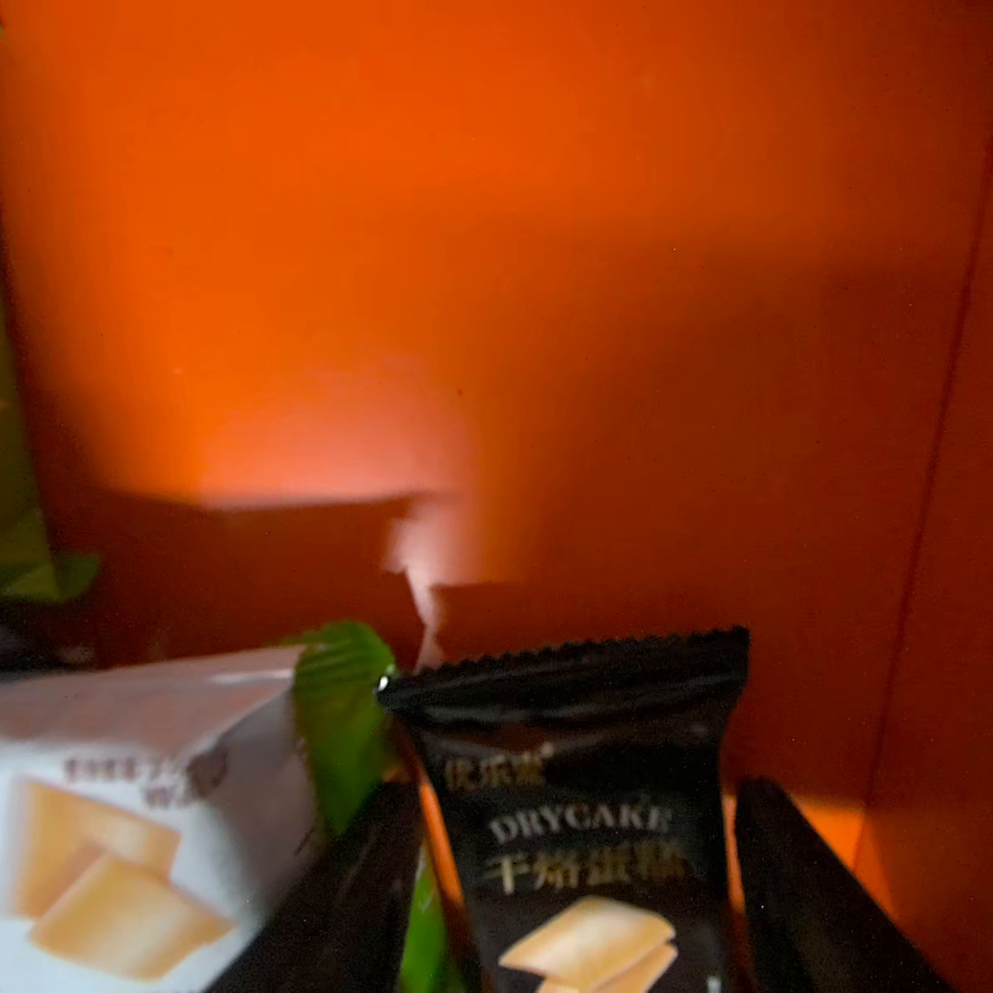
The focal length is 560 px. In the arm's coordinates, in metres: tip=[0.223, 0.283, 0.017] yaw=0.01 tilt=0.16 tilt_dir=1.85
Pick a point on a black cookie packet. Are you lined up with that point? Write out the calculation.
Black cookie packet: at (584, 826)
Where the gripper would land: (574, 809)
Error right in the picture ≈ 0.002 m
Error up in the picture ≈ 0.004 m
Picture right, in the arm's axes = (cos(yaw), sin(yaw)) = (cos(0.01), sin(0.01)) = (1.000, 0.010)
Picture up, in the arm's axes = (-sin(yaw), cos(yaw)) = (-0.010, 1.000)
Move = error right × picture right + error up × picture up = 0.002 × (1.000, 0.010) + 0.004 × (-0.010, 1.000) = (0.002, 0.004) m
Goal = tip + move = (0.223, 0.283) + (0.002, 0.004) = (0.225, 0.287) m
Length of the move = √(0.002² + 0.004²) = 0.004 m
Lined up (within 0.02 m)? 0.004 < 0.02, so yes
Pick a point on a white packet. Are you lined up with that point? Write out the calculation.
White packet: at (86, 826)
Where the gripper would land: (574, 809)
Error right in the picture ≈ -0.054 m
Error up in the picture ≈ 0.025 m (measured in the arm's xy plane; from this camera angle, the point appears below the landing spot)
Picture right, in the arm's axes = (cos(yaw), sin(yaw)) = (cos(0.01), sin(0.01)) = (1.000, 0.010)
Picture up, in the arm's axes = (-sin(yaw), cos(yaw)) = (-0.010, 1.000)
Move = error right × picture right + error up × picture up = -0.054 × (1.000, 0.010) + 0.025 × (-0.010, 1.000) = (-0.054, 0.024) m
Goal = tip + move = (0.223, 0.283) + (-0.054, 0.024) = (0.169, 0.307) m
Length of the move = √((-0.054)² + 0.024²) = 0.059 m
Lined up (within 0.02 m)? 0.059 ≥ 0.02, so no
